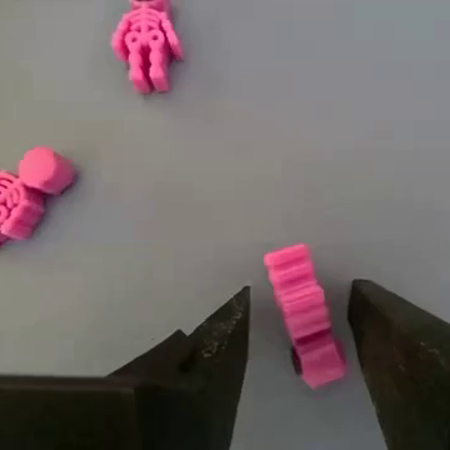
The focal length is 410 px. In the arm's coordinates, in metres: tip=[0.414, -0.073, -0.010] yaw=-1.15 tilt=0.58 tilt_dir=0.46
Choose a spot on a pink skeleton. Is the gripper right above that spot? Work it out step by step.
Pink skeleton: at (146, 45)
Where the gripper would land: (294, 299)
Offset right in the picture ≈ -0.042 m
Offset up in the picture ≈ 0.071 m
Picture right, in the arm's axes = (cos(yaw), sin(yaw)) = (cos(-1.15), sin(-1.15)) = (0.408, -0.913)
Picture up, in the arm's axes = (-sin(yaw), cos(yaw)) = (0.913, 0.408)
Move = offset right × picture right + offset up × picture up = -0.042 × (0.408, -0.913) + 0.071 × (0.913, 0.408) = (0.048, 0.067) m
Target = tip + move = (0.414, -0.073) + (0.048, 0.067) = (0.462, -0.006) m
Distance to move = √(0.048² + 0.067²) = 0.082 m
Lined up (within 0.02 m)? 0.082 ≥ 0.02, so no
